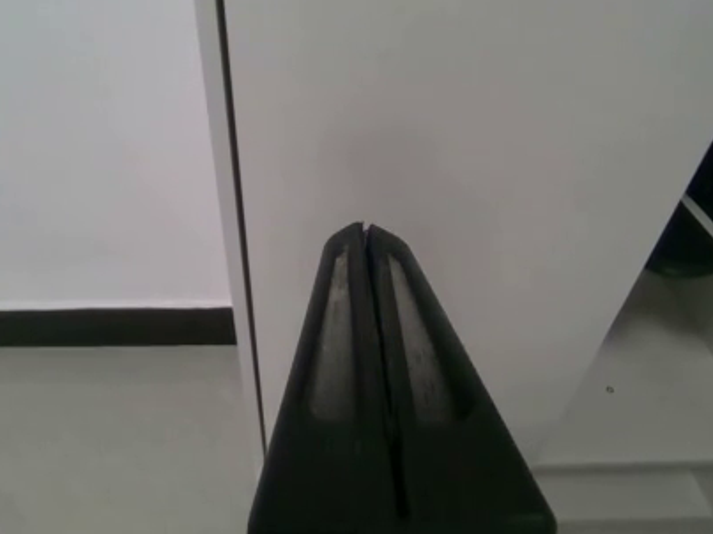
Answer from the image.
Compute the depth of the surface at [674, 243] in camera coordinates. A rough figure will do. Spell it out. Forty-eight centimetres
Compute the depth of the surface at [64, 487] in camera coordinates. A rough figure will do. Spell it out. Sixty-eight centimetres
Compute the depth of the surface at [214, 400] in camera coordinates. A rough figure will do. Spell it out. Seventy-eight centimetres
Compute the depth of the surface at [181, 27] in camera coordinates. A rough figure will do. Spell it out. Fifty-four centimetres
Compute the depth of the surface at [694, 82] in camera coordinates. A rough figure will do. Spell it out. Twenty-nine centimetres
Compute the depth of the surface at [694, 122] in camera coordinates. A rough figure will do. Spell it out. Thirty-one centimetres
